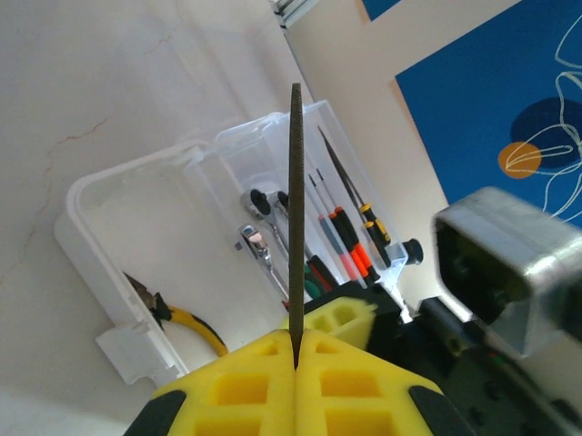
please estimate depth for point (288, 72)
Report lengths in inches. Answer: 25.2
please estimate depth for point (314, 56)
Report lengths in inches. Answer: 29.4
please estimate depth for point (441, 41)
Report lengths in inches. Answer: 24.1
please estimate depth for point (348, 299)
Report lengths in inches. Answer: 6.7
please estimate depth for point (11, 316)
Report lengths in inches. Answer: 10.1
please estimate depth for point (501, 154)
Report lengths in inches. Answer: 23.9
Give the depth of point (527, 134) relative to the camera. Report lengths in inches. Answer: 22.8
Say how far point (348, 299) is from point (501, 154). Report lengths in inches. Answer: 22.4
